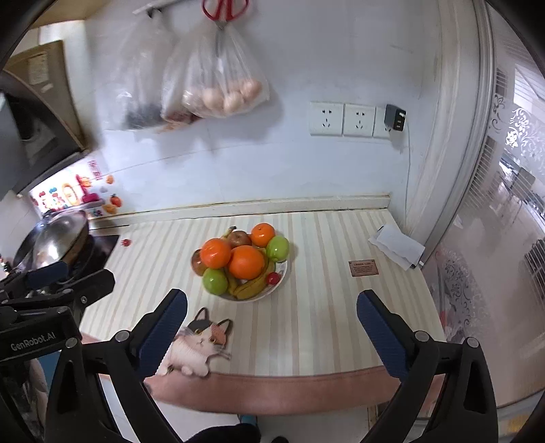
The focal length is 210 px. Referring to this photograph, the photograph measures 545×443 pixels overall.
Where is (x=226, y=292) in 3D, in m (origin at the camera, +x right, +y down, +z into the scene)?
(-0.100, 0.138, 0.454)

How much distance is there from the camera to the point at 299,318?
422 mm

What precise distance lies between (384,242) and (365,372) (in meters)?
0.353

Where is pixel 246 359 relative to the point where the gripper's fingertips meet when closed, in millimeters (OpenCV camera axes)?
(-50, 219, 234)

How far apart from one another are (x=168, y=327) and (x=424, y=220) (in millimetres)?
679

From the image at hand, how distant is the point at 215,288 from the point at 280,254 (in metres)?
0.160

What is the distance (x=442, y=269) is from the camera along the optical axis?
51.0cm

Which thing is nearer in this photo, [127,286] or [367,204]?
[127,286]

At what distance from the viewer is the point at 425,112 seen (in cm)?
38.6

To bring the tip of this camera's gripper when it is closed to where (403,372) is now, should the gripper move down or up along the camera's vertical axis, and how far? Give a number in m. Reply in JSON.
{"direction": "down", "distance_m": 0.021}

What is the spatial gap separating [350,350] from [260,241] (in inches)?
12.81

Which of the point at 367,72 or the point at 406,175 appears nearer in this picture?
the point at 367,72

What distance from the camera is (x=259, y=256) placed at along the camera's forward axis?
0.452m

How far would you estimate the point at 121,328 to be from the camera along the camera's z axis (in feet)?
1.324

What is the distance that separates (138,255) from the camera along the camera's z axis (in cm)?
59.1

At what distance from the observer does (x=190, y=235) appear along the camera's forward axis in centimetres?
63.7

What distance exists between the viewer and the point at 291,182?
2.020ft

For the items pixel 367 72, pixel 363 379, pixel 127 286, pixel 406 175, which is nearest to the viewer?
pixel 363 379

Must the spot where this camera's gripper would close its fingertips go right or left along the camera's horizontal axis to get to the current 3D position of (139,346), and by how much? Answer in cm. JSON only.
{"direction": "left", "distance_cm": 5.5}

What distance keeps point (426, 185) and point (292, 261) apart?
436 mm

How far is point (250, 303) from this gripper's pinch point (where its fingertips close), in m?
0.357

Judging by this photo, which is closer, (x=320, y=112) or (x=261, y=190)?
(x=320, y=112)

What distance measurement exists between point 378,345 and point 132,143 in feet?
2.305

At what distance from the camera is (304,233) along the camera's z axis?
0.603 meters

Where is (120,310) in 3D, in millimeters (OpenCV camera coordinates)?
(-420, 219, 445)

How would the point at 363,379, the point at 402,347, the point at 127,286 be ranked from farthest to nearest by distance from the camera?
the point at 127,286, the point at 363,379, the point at 402,347

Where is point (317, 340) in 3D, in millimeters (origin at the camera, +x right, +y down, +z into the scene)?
(95, 223, 381)
